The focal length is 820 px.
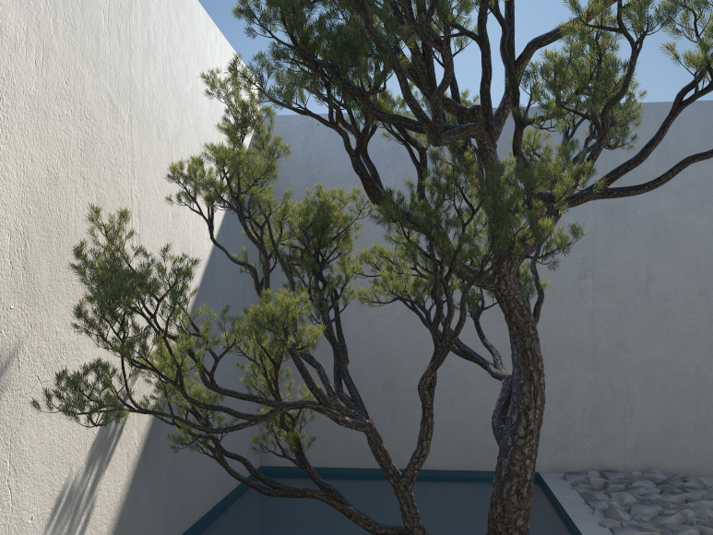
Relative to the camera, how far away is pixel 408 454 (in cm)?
622

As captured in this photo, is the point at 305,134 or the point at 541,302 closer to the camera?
the point at 541,302

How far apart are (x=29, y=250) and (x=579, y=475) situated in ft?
14.4

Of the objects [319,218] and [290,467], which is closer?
[319,218]

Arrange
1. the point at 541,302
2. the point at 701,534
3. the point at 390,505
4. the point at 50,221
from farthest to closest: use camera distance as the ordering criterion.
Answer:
the point at 390,505 → the point at 701,534 → the point at 541,302 → the point at 50,221

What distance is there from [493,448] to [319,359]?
1.50m

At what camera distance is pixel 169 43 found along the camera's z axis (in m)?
4.27

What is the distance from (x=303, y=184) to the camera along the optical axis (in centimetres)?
643

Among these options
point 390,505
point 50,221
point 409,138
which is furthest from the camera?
point 390,505

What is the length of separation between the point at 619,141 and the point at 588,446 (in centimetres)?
285

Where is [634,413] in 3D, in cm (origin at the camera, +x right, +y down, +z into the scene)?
(207, 109, 610)

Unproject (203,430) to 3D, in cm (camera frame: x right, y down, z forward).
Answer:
(-52, 55, 272)

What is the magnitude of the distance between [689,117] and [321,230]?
137 inches

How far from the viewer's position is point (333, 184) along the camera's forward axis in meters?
6.41

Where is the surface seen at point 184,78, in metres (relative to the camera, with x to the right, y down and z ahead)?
(-0.94, -1.03, 4.53)

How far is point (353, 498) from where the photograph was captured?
5.39 meters

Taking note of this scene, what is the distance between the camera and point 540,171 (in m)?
2.41

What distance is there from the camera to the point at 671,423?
6.07m

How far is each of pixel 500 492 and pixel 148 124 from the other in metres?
2.33

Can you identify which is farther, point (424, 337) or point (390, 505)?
point (424, 337)

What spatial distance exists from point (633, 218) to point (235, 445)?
3.35m

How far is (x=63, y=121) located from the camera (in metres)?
3.00

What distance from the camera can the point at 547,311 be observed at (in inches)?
244
